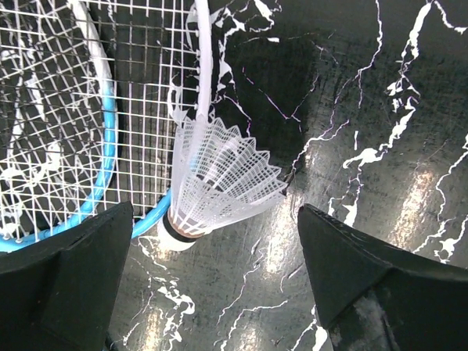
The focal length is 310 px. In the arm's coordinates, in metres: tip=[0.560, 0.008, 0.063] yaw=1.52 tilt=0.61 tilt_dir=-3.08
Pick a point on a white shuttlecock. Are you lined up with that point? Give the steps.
White shuttlecock: pixel (225, 182)
Going straight down, the gripper lands at: (220, 183)
Error right in the picture ≈ 0.003 m
Error up in the picture ≈ 0.001 m
Picture right, in the arm's axes = (cos(yaw), sin(yaw)) = (cos(1.52), sin(1.52)) = (0.051, 0.999)
Picture up, in the arm's axes = (-sin(yaw), cos(yaw)) = (-0.999, 0.051)
Move = error right · picture right + error up · picture up = 0.003 · (0.051, 0.999) + 0.001 · (-0.999, 0.051) = (-0.001, 0.003) m
Goal = tip + move = (0.560, 0.008) + (-0.001, 0.003) = (0.559, 0.011) m
Length of the move = √((-0.001)² + 0.003²) = 0.003 m
Lined up (within 0.02 m)? 0.003 < 0.02, so yes
